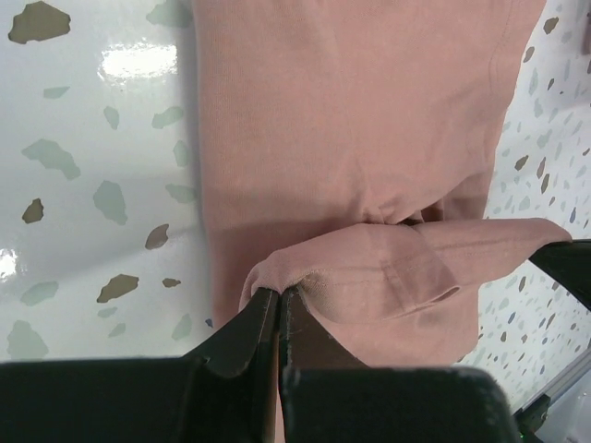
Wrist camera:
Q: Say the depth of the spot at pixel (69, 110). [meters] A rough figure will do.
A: 0.13 m
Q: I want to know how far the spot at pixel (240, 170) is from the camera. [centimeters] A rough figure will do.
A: 17 cm
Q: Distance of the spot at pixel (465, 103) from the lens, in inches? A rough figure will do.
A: 9 in
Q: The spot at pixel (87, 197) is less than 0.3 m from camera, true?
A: Yes
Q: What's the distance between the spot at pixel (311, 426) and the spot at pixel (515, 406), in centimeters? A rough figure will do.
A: 66 cm
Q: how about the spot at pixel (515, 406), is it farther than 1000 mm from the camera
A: No
